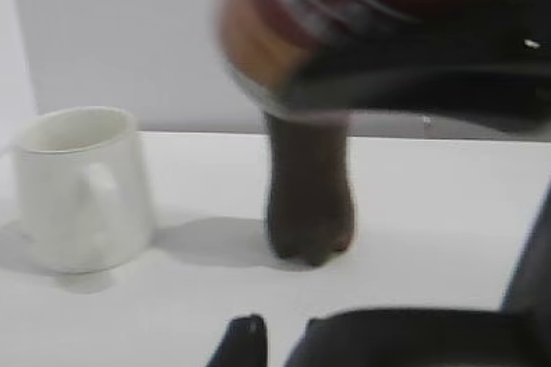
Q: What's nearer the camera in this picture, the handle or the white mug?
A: The handle is in front.
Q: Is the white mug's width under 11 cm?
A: yes
